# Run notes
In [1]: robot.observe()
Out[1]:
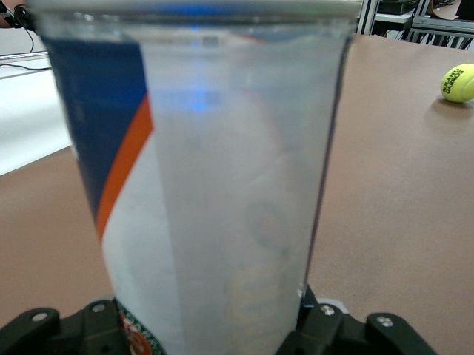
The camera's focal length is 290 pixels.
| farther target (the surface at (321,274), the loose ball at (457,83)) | loose ball at (457,83) |
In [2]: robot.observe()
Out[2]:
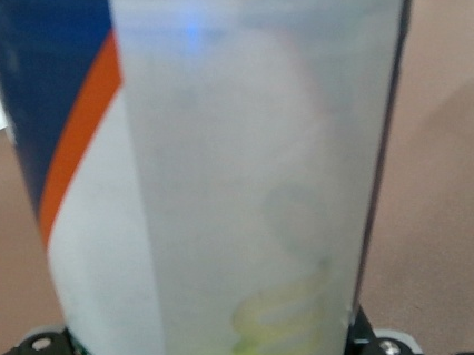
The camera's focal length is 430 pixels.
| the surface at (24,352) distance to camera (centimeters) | 10.3 |
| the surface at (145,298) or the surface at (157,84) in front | surface at (157,84) |
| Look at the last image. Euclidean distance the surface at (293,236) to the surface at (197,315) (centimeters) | 2.5 |
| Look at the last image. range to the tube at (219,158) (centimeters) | 7.0 |
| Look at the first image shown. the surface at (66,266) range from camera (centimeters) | 25.5 |
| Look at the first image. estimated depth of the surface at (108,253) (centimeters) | 9.3 |
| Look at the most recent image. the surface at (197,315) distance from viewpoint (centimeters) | 8.6 |
